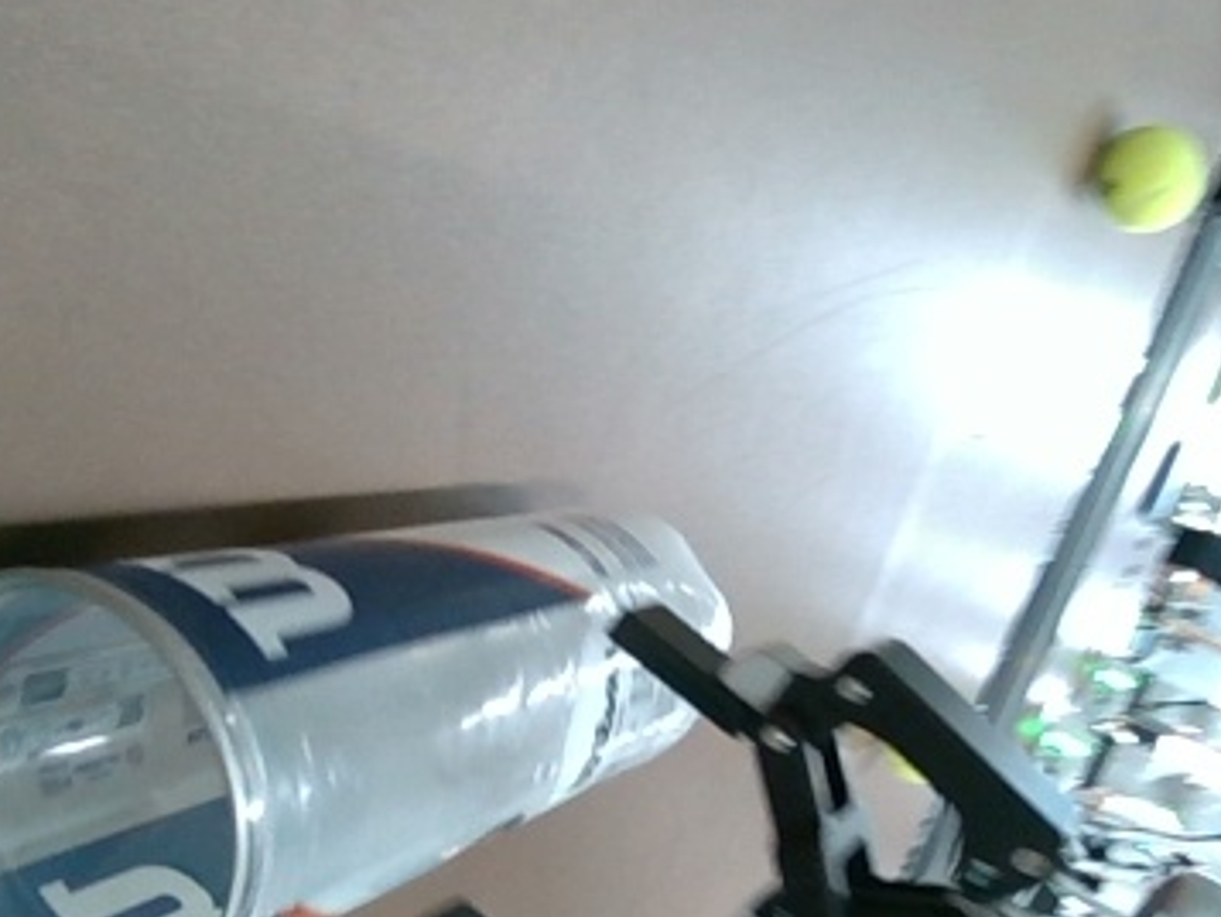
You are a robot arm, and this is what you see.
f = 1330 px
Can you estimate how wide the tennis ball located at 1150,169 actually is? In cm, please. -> 7.1 cm
